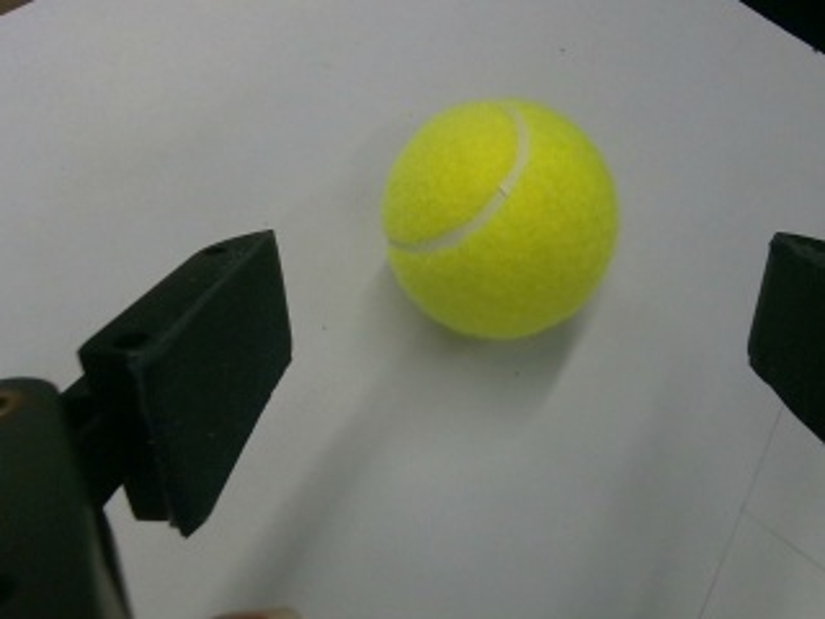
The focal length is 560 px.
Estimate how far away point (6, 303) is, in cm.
15.2
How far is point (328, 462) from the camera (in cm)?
15.2
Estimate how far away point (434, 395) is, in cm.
16.7
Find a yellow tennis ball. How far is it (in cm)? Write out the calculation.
Position in the image: (501, 217)
Opposite edges: (500, 101), (500, 339)
Size in the image = 339 - 101 = 238 px
Physical size ≈ 6.1 cm
Distance = focal length · physical size / size in the image = 560 · 6.1 / 238 = 14.4 cm
